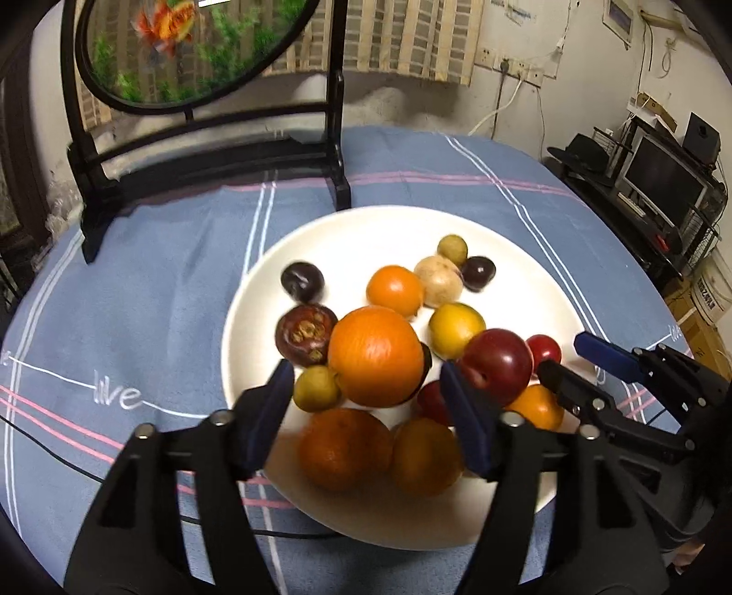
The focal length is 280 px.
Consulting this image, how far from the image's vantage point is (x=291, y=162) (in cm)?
30.5

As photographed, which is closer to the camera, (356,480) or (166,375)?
(356,480)

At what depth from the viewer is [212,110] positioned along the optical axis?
2.241 ft

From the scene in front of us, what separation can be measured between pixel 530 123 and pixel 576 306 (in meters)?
1.07

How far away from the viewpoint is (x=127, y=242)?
237 mm

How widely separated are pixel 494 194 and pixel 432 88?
731 millimetres

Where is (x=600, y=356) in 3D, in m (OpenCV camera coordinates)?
(0.149, 0.042, 0.128)

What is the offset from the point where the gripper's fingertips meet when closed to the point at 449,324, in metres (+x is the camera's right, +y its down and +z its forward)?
(0.049, -0.015, 0.029)

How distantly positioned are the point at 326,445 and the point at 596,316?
0.27 metres

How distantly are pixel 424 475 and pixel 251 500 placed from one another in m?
0.10

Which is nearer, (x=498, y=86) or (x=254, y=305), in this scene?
(x=254, y=305)

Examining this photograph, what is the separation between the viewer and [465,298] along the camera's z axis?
21.7 cm

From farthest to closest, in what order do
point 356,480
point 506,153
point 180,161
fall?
point 506,153 → point 180,161 → point 356,480

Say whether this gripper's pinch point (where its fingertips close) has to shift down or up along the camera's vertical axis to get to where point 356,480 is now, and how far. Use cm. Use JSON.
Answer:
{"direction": "down", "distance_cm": 4.7}

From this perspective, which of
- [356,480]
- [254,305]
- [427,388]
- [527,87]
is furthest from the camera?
[527,87]

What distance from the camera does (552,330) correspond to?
0.617 feet

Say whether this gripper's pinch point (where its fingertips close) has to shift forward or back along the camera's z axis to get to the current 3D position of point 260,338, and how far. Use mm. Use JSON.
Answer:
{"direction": "forward", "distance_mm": 34}

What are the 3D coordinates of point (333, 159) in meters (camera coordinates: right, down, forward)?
(-0.036, -0.148, 0.291)

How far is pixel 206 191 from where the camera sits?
0.30 m

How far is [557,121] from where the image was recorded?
2.800 ft

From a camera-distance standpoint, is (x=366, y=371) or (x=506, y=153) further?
(x=506, y=153)

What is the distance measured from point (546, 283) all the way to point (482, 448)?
0.629 ft

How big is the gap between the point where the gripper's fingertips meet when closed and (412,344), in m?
0.03

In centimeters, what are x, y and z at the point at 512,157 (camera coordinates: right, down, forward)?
(27.3, -24.8, 43.0)

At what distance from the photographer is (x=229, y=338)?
0.14 meters

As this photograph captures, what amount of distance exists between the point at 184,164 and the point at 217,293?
19.8cm

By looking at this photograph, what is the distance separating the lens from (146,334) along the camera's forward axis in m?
0.17
